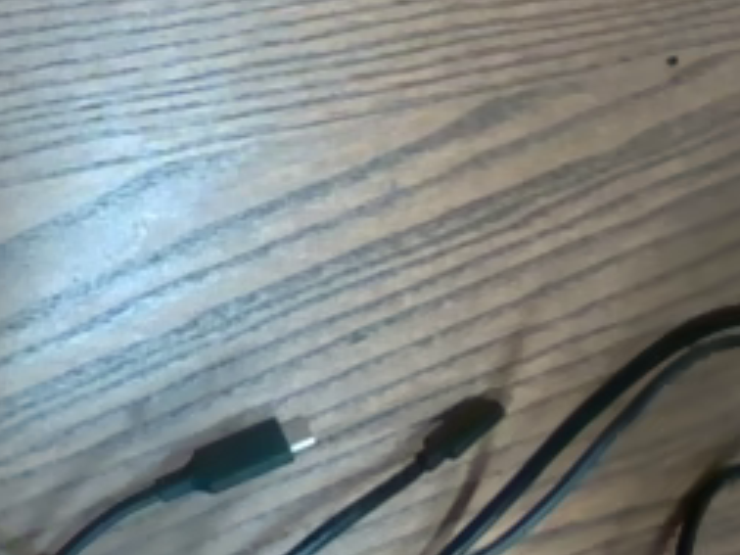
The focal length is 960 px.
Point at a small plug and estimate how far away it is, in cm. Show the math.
Position in the image: (465, 424)
Edges: (418, 462), (496, 399)
Span in pixels = √((496 - 418)² + (462 - 399)²) = 100 px
Actual span ≈ 3.0 cm
Distance = focal length × actual span / span in pixels = 960 × 3.0 / 100 = 28.8 cm
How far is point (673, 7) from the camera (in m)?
0.289
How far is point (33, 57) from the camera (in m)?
0.241
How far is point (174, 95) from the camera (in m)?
0.250
